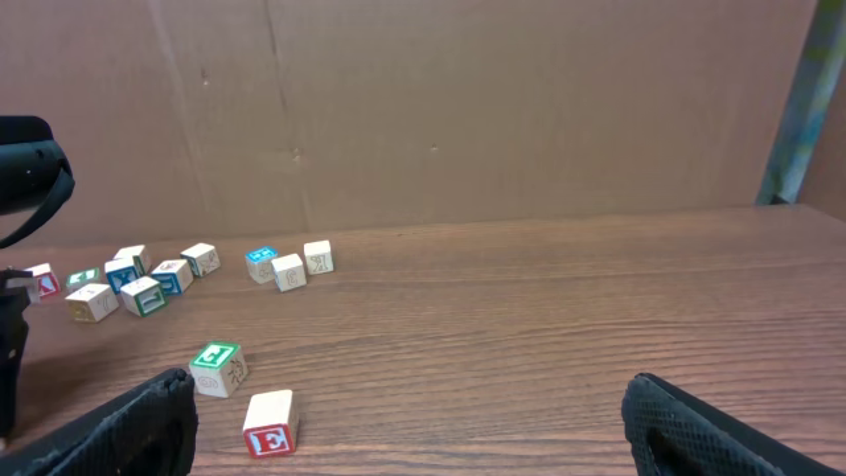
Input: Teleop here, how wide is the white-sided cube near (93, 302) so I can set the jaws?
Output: About 0.046 meters.
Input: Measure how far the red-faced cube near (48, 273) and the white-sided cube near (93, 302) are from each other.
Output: About 0.119 meters.
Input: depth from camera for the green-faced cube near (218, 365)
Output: About 0.339 meters.
